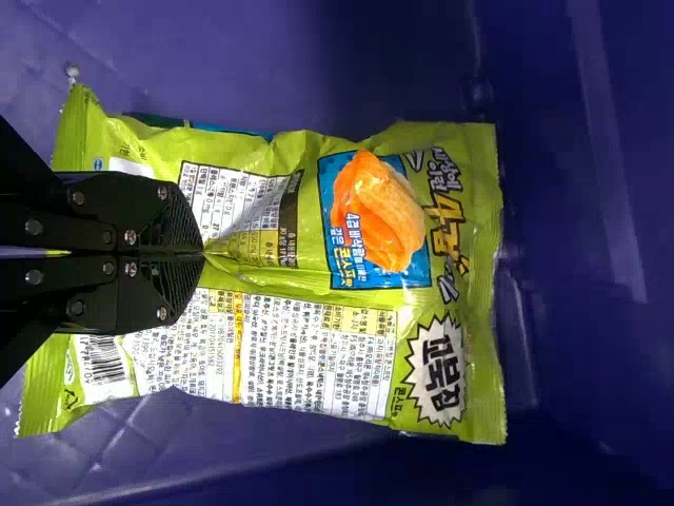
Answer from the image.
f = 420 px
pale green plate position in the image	not found
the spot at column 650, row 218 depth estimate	157 mm
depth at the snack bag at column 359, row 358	187 mm
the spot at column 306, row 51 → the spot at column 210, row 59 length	56 mm
